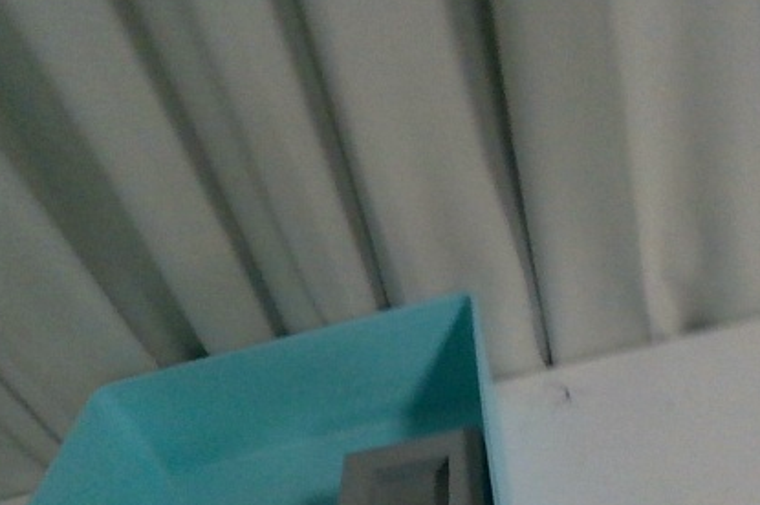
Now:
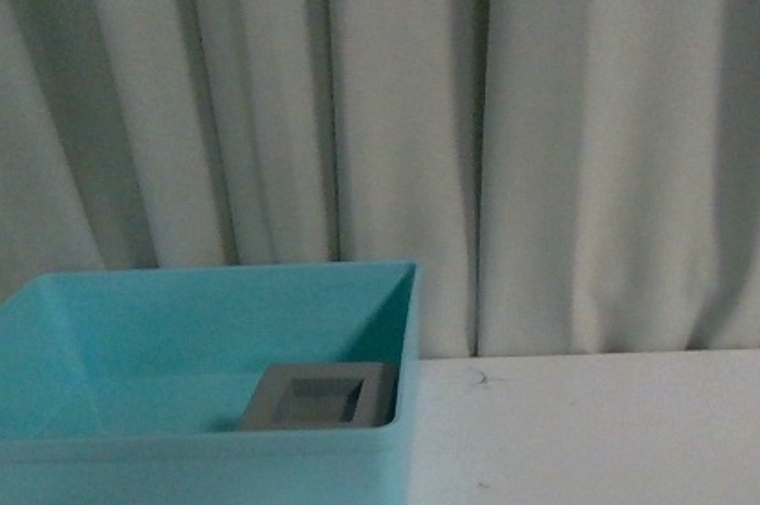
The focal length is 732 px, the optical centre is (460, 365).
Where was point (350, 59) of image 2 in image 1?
[353, 104]
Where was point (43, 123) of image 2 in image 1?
[55, 244]
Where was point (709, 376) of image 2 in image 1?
out of view
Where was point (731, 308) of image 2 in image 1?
out of view
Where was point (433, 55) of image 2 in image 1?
[441, 75]
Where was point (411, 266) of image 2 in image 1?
[465, 298]
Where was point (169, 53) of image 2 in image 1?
[161, 145]
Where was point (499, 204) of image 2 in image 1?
[546, 212]
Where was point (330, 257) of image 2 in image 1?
[377, 299]
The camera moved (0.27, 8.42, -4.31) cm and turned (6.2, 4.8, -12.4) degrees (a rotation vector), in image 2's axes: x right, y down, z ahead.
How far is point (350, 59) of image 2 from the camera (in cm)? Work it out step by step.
Same point in image 1: (353, 104)
Lens distortion: small
With the camera's turn undone = (353, 104) rotated by (-6.2, -4.8, 12.4) degrees = (344, 164)
Disparity in y = 164 - 59 = 105 px
Pixels from centre = 164 - 365 = -201 px
Depth = (focal length × move down - pixels from centre × move ahead) / disparity = (732 × 8.42 - (-201) × (-4.31)) / 105 = (6163.44 - 866.31) / 105 = 5297.13 / 105 = 50.4 cm
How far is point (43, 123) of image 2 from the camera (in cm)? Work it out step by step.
Same point in image 1: (55, 244)
Lens distortion: small
With the camera's turn undone = (55, 244) rotated by (-6.2, -4.8, 12.4) degrees = (9, 227)
Disparity in y = 227 - 123 = 104 px
Pixels from centre = 227 - 365 = -138 px
Depth = (focal length × move down - pixels from centre × move ahead) / disparity = (732 × 8.42 - (-138) × (-4.31)) / 104 = (6163.44 - 594.78) / 104 = 5568.66 / 104 = 53.5 cm
